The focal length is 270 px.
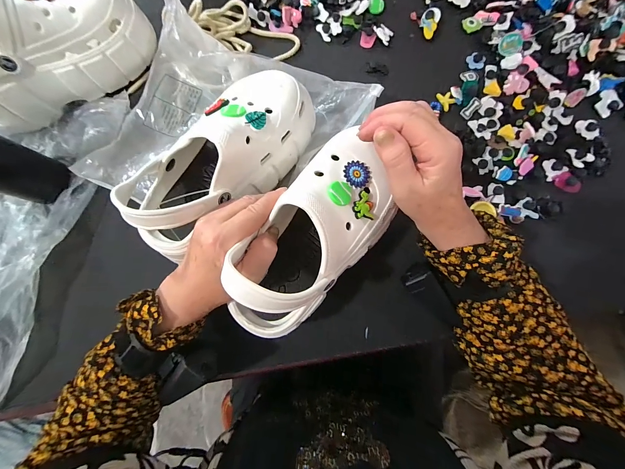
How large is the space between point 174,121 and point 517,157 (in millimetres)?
452

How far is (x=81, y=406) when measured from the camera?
0.827 feet

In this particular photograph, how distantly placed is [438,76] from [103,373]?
509mm

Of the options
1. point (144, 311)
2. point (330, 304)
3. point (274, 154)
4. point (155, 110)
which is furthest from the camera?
point (155, 110)

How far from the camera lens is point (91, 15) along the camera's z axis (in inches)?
12.88

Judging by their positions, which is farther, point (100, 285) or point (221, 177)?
point (100, 285)

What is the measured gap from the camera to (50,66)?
34.1 cm

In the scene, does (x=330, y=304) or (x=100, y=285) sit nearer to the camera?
(x=330, y=304)

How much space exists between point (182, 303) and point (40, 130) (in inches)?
14.64

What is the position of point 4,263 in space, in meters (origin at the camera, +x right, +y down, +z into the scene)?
(-0.368, 0.035, 0.324)

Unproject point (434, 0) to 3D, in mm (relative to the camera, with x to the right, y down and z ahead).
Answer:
(174, -334, 386)

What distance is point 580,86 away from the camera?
339 millimetres

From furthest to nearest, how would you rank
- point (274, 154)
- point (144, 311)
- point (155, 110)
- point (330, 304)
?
1. point (155, 110)
2. point (330, 304)
3. point (274, 154)
4. point (144, 311)

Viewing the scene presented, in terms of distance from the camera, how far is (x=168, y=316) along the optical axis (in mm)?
242

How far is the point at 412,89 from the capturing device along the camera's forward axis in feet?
1.200

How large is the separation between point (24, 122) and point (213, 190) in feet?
1.106

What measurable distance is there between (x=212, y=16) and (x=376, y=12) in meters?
0.236

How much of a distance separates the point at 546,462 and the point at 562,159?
1.059 ft

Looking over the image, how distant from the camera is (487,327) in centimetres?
26.2

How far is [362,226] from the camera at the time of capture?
25.9 centimetres

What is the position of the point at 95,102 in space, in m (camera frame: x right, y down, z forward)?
(-0.309, -0.187, 0.385)

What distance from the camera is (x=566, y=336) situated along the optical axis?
24.9 centimetres

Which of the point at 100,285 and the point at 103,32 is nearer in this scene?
the point at 103,32
